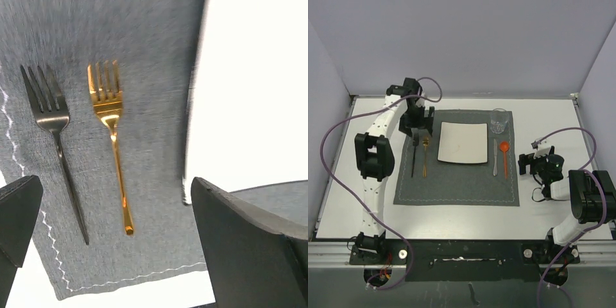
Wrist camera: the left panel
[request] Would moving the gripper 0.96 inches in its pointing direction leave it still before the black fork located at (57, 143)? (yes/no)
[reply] yes
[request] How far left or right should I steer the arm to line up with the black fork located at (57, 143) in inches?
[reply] left: 2.0
